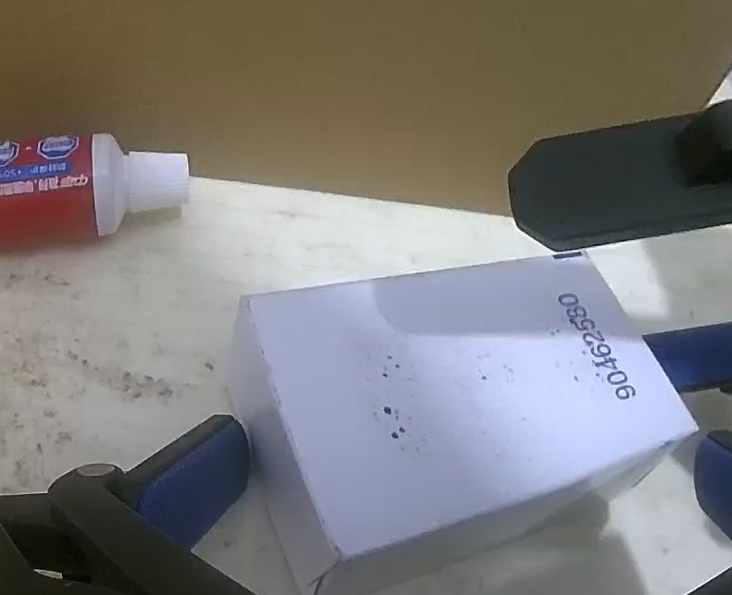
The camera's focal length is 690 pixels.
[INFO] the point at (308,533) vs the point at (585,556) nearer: The point at (308,533)
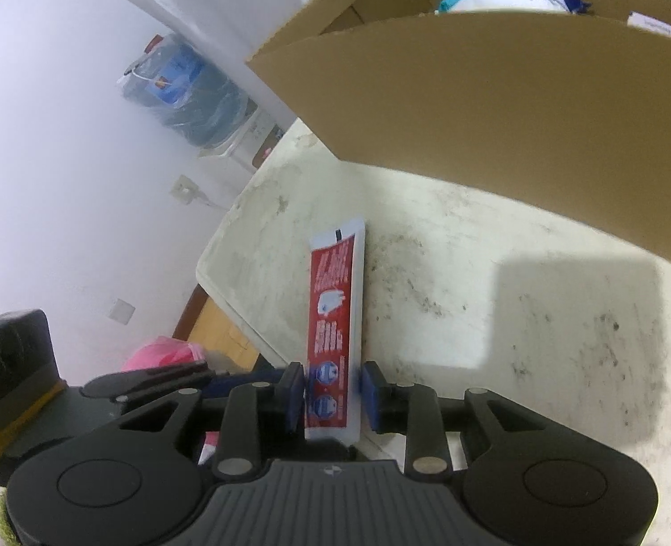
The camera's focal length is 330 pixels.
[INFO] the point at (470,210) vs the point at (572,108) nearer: The point at (572,108)
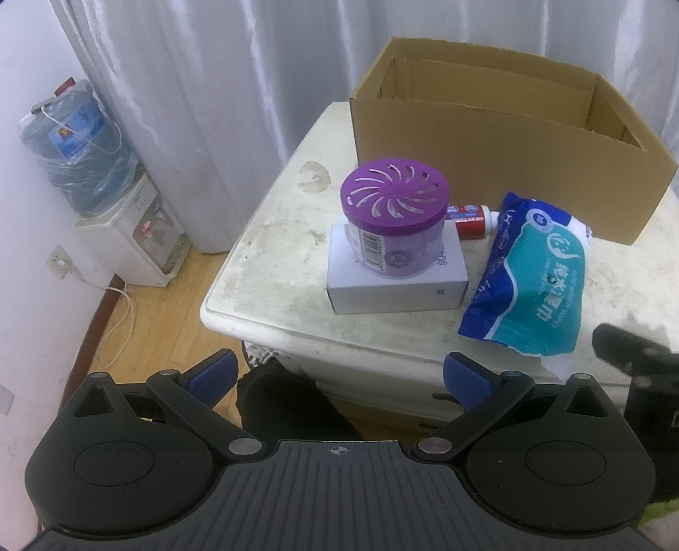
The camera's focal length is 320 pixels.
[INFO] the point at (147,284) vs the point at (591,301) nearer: The point at (591,301)
